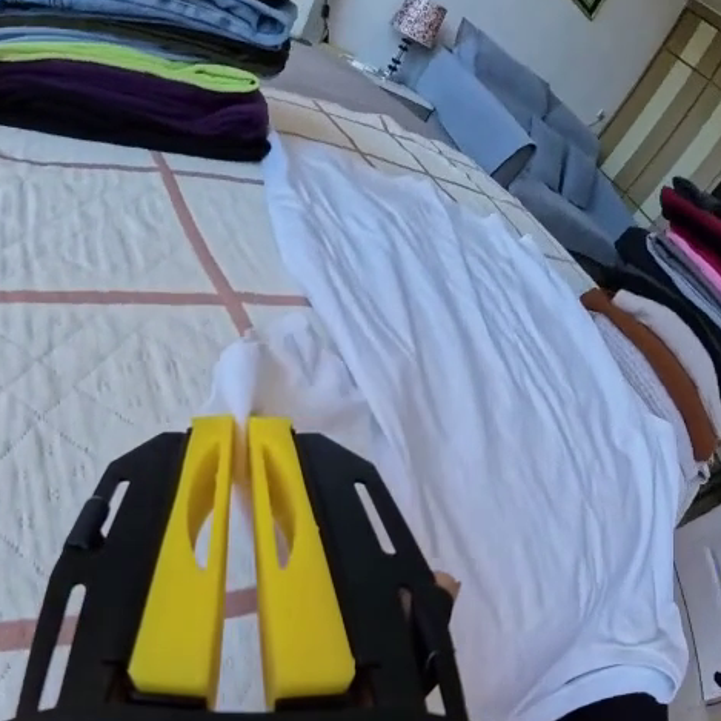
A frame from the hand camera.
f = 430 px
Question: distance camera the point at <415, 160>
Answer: Seen from the camera, the point at <415, 160> lies at a depth of 79 centimeters.

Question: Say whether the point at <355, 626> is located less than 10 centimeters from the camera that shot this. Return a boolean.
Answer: True

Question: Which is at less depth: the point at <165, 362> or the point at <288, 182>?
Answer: Comparing the point at <165, 362> with the point at <288, 182>, the nearer to the camera is the point at <165, 362>.

